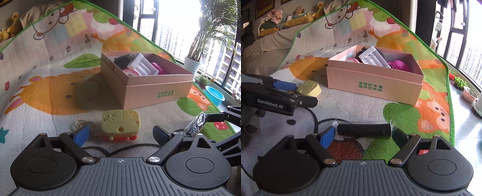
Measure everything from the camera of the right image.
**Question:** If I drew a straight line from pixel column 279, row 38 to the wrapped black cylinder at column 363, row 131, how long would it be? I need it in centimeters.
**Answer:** Around 178.4 cm, point to point.

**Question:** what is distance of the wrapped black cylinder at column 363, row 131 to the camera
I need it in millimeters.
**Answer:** Estimated at 135 mm.

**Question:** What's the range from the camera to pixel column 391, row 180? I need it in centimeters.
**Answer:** That's 4.1 cm.

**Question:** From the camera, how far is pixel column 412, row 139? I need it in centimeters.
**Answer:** The depth is 8.2 cm.

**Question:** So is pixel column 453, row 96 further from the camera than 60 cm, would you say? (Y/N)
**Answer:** Y

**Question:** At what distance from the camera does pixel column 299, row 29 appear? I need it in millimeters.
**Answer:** Pixel column 299, row 29 sits about 1025 mm away.

